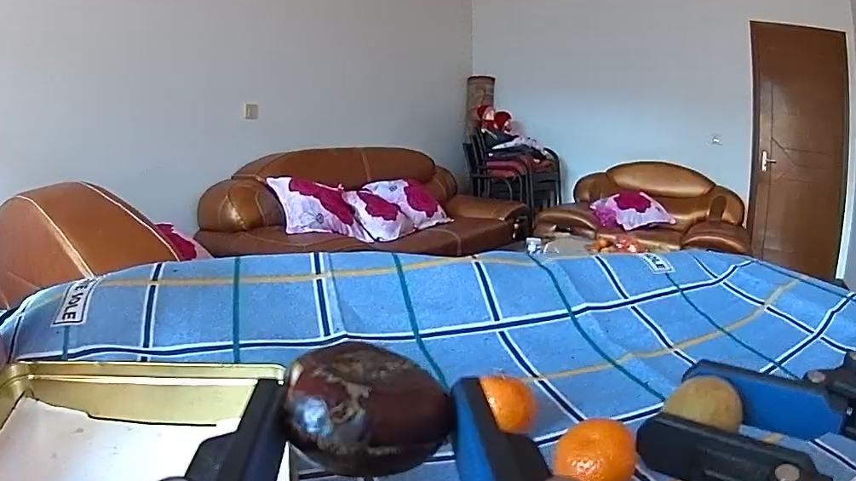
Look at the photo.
In a mirrored, selfie-style preview of this shot, which way from the orange located at (596, 453) is the dark brown wrinkled fruit located at (364, 410): left or right?
(A) left (B) right
Answer: (B)
Suppose a camera move to centre the orange located at (596, 453) is too large. Which side of centre will the orange located at (596, 453) end up on, left or right?
(A) right (B) left
Answer: (B)
Is the claim 'the dark brown wrinkled fruit located at (364, 410) is nearer the camera than the orange located at (596, 453)' true?
(A) no (B) yes
Answer: (B)
